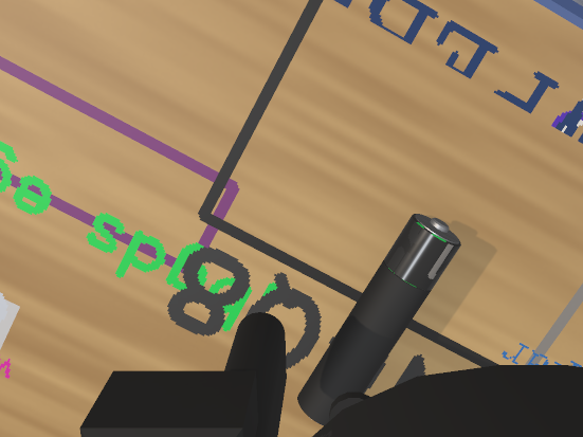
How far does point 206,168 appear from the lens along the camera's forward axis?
0.15 meters

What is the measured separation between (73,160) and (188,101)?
2.5 cm

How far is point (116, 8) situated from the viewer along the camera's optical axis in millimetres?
139

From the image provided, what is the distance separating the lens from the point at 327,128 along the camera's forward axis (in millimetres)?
143

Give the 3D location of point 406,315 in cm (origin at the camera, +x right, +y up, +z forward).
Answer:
(2.1, -1.8, 14.2)

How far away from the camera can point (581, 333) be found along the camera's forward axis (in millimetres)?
151

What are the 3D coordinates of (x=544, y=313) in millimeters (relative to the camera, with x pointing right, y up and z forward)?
(50, -19, 150)

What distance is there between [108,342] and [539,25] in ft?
0.34

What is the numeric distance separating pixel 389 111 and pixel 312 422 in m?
0.07

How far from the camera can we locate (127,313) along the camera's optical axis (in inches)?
6.17

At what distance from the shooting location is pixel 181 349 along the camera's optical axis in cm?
15.8

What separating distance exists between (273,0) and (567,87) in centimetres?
5.4

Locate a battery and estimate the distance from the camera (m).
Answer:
(380, 314), 0.142 m

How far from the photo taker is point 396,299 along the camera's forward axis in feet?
0.46

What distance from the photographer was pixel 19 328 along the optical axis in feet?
0.52
